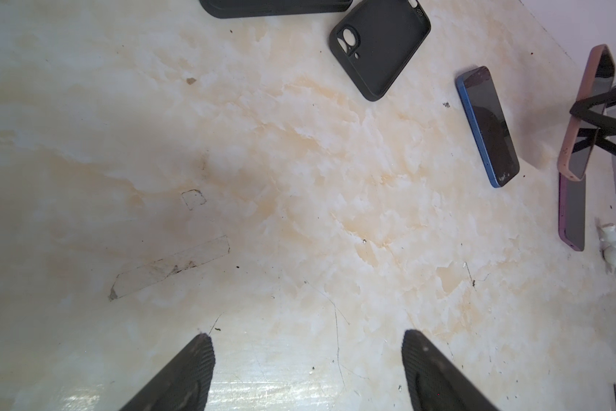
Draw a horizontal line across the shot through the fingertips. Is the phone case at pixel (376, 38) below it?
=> no
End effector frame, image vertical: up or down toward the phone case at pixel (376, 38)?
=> up
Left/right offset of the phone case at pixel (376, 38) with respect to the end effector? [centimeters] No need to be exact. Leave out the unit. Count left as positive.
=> -8
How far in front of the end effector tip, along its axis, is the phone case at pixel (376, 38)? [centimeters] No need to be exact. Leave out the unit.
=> 24
